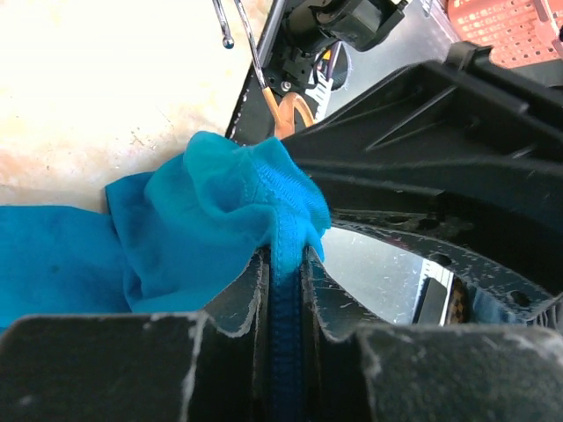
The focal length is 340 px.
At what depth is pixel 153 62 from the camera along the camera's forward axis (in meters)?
0.367

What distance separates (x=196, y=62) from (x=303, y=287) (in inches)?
14.57

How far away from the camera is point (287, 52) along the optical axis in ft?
1.523

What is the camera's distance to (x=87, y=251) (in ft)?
1.001

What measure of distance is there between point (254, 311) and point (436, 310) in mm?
732

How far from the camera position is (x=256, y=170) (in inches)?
6.24

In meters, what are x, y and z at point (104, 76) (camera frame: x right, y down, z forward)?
(-0.181, -0.135, 0.338)

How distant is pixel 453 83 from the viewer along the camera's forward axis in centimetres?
13.7

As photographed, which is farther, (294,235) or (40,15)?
(40,15)

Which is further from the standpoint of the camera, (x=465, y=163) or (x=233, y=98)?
(x=233, y=98)

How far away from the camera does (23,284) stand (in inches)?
11.00

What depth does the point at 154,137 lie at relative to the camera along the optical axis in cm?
36.9

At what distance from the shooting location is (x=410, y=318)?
65.7cm

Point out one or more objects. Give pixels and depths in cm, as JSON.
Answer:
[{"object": "coral lattice basket", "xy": [506, 26], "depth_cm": 68.4}]

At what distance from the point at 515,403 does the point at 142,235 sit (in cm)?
32.9

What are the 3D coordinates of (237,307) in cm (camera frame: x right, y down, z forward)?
(-1.2, 2.4, 8.5)

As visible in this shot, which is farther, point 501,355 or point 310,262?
point 310,262

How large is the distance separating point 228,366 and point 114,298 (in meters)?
0.311
